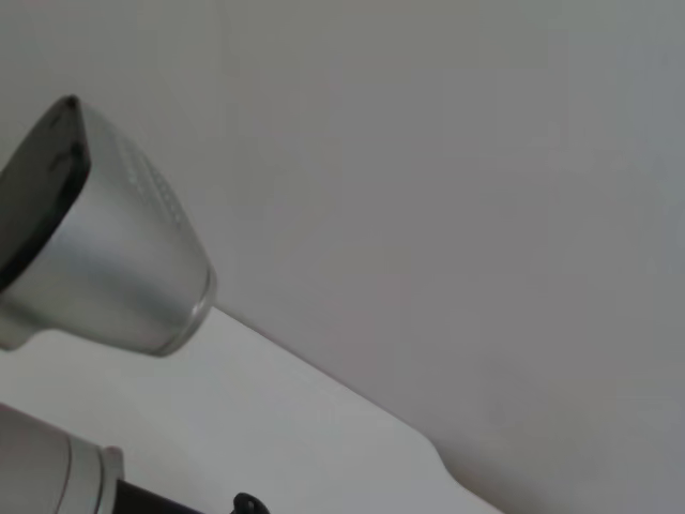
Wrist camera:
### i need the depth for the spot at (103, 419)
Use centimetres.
The camera is 55.9cm from the spot at (103, 419).

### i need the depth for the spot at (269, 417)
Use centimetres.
The camera is 56.9cm from the spot at (269, 417).

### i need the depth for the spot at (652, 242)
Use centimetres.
The camera is 36.0cm from the spot at (652, 242).

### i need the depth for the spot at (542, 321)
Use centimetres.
The camera is 42.8cm from the spot at (542, 321).

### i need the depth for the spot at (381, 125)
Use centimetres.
The camera is 45.7cm from the spot at (381, 125).

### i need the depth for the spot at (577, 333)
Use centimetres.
The camera is 41.3cm from the spot at (577, 333).

